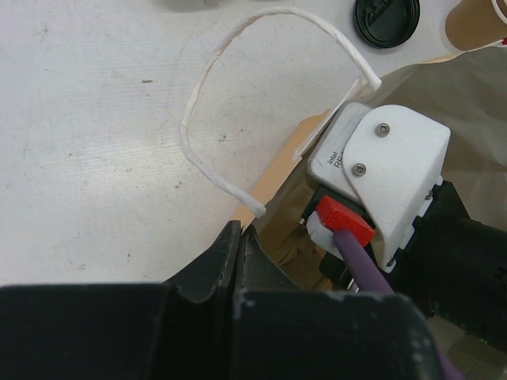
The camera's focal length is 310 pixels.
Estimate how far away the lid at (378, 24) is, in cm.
42.7
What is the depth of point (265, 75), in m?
0.399
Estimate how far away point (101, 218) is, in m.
0.359
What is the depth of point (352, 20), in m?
0.422
